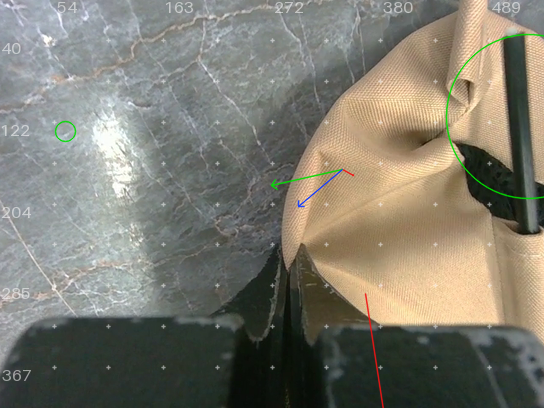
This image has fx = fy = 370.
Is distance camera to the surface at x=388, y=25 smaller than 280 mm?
Yes.

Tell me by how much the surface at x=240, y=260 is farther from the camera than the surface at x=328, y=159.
29 mm.

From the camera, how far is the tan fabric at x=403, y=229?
135 mm.

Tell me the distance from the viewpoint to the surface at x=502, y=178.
130 mm.

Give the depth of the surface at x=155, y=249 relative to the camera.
141 mm.

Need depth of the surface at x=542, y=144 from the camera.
136 mm.

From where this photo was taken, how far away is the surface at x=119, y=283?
143 mm.

